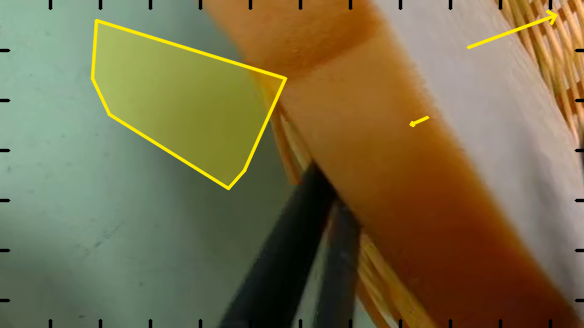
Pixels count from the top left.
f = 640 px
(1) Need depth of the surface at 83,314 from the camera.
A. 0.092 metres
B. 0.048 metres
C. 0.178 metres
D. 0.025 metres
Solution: C
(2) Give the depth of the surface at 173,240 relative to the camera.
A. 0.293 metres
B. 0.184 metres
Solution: B
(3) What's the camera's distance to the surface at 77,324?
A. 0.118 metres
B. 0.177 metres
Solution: B
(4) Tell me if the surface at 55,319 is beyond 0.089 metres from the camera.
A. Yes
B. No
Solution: A
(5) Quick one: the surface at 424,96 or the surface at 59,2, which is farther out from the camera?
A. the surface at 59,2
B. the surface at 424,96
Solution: A
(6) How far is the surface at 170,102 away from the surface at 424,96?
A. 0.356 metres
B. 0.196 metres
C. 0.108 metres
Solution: C
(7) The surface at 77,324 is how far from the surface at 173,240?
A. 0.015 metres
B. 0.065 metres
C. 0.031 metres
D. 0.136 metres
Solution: C
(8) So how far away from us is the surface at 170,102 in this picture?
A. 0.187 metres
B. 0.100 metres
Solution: A
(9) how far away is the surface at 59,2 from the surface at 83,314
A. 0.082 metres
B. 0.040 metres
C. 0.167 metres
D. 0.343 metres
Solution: A
